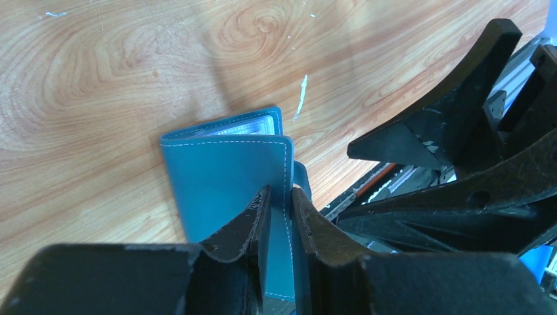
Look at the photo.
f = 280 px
(1) Distance from point (35, 41) to point (43, 227), in cm?
Solution: 8.6cm
(2) Estimate depth: point (119, 219). (Unit: cm)
Solution: 15.8cm
(3) How far is point (119, 219) located from point (213, 50), in cm?
Solution: 10.9cm
(4) the depth at point (540, 300), in cm?
Solution: 3.0cm
(5) I'd like the distance from the camera to point (213, 50). (Unit: cm)
Solution: 16.1cm
